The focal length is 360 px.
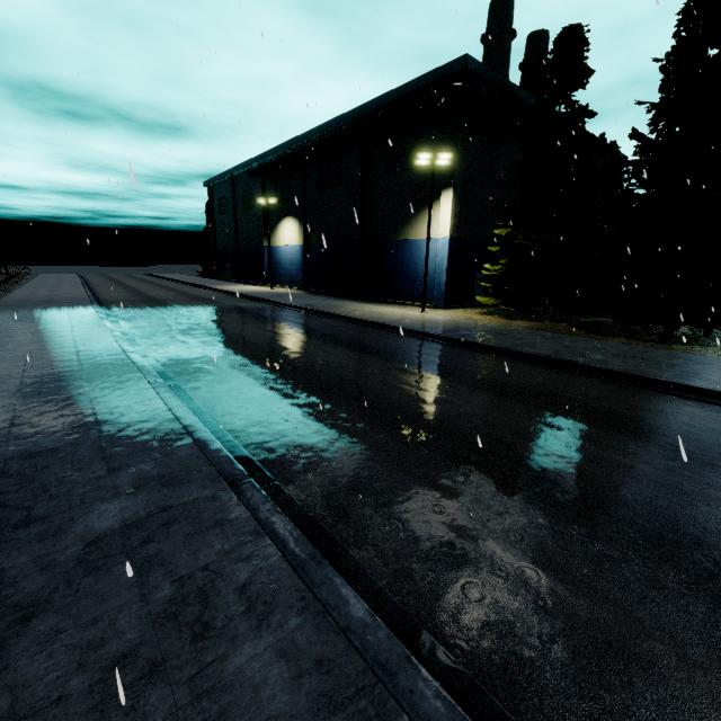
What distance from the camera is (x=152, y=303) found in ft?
91.3

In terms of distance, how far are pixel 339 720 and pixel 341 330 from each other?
16.6m

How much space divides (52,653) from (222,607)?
1.29 meters

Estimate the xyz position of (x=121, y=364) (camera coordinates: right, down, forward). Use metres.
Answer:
(-7.23, 0.12, 10.88)

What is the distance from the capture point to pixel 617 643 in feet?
11.0

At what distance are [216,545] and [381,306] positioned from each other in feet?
77.8

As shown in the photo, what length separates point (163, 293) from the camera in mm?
36062

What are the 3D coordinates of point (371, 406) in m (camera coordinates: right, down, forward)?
(0.26, 1.12, 8.82)

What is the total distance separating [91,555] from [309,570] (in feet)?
7.76

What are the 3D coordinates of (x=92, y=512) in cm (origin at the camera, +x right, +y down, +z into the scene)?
(-337, 191, 455)

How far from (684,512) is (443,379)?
6.42m

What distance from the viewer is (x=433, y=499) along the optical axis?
5.36 meters

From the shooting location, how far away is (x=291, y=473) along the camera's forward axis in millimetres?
5934

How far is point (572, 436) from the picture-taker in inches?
294

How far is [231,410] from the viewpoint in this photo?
8375mm

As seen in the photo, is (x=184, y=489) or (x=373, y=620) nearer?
(x=373, y=620)

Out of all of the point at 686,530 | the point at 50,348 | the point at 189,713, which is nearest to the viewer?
the point at 189,713

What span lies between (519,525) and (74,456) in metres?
6.84

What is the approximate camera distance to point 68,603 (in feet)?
11.0

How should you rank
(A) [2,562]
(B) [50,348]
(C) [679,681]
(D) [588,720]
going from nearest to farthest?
(D) [588,720], (C) [679,681], (A) [2,562], (B) [50,348]

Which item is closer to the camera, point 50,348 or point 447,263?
point 50,348

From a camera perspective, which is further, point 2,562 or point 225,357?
point 225,357

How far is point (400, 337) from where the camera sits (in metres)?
17.2
